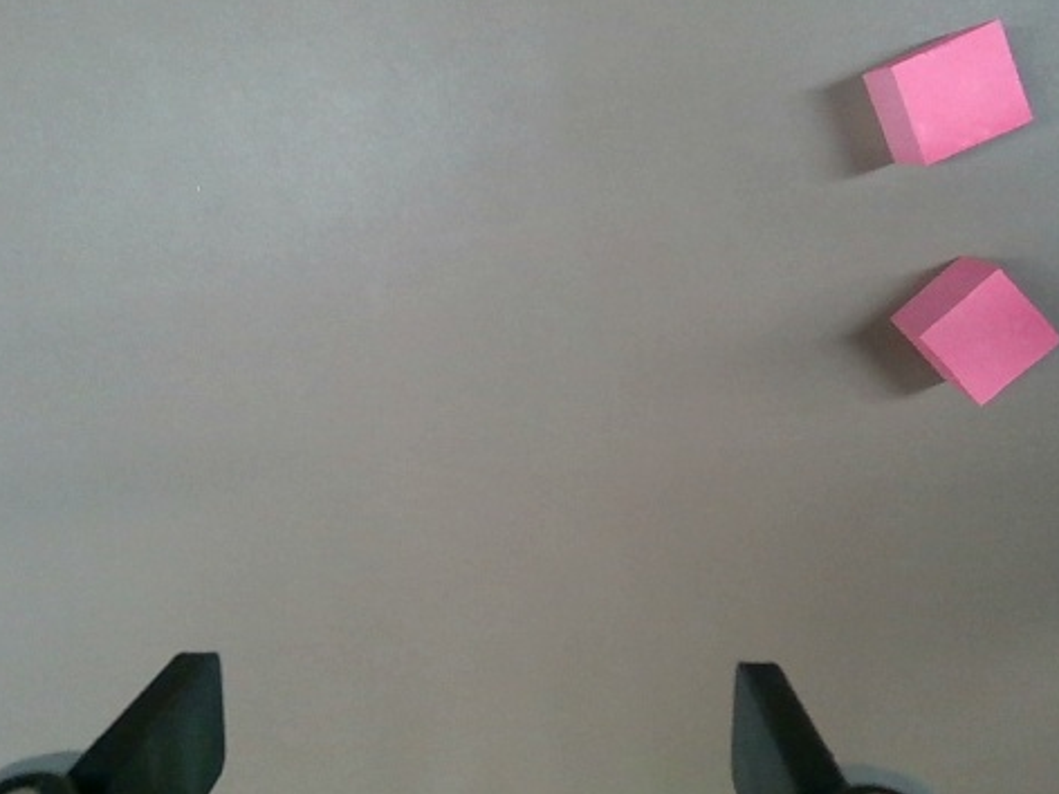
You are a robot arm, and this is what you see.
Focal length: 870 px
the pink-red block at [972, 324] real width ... 2.5 inches.
